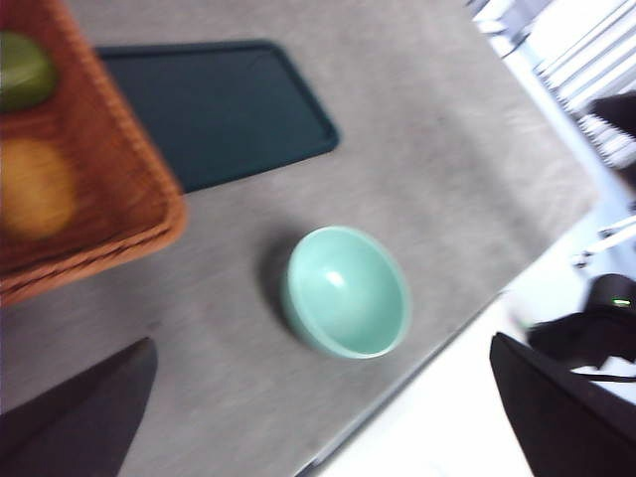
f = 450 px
Is the green fruit at (27, 72) beyond where the jaws end up after a 600 mm advance along their pointing direction? No.
Is it a move to the right to line the TCP up with the green fruit at (27, 72)? No.
Which way must you shift to be aligned with the bowl at (345, 292): left or right? Right.
how far do I still have to push forward to be even with the bowl at (345, 292)
[millimetres] Roughly is fine. 292 mm.
